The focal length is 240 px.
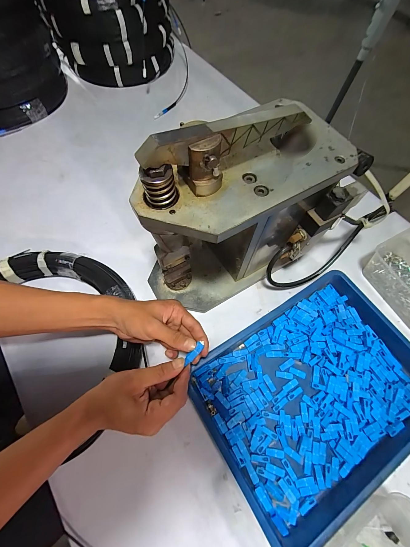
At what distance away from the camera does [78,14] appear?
526mm

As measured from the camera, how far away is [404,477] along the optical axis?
0.324 meters

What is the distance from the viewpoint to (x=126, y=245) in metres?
0.452

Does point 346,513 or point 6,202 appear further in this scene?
point 6,202

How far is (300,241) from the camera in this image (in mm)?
342

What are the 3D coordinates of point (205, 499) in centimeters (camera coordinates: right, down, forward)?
(0.0, 28.7, 30.8)

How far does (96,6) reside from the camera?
50.9cm

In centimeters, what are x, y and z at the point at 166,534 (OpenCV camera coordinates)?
(-4.6, 31.3, 29.0)

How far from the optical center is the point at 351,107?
49.81 inches

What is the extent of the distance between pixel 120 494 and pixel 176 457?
77 millimetres

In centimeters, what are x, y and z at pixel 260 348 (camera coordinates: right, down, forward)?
(8.7, 11.7, 37.6)

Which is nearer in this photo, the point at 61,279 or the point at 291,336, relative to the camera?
the point at 291,336

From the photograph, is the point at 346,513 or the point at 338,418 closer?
the point at 346,513

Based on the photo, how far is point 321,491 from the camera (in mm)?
307

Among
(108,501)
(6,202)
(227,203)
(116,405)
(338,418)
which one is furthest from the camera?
(6,202)

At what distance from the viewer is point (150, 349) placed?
1.260ft

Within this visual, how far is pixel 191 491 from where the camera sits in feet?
1.017

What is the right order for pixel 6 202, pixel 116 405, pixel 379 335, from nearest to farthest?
pixel 116 405 → pixel 379 335 → pixel 6 202

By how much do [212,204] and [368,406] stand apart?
0.358m

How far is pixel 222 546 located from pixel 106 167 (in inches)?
26.68

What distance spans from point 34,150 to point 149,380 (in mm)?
591

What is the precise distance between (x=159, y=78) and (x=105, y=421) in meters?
0.830

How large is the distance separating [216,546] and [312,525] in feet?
0.386
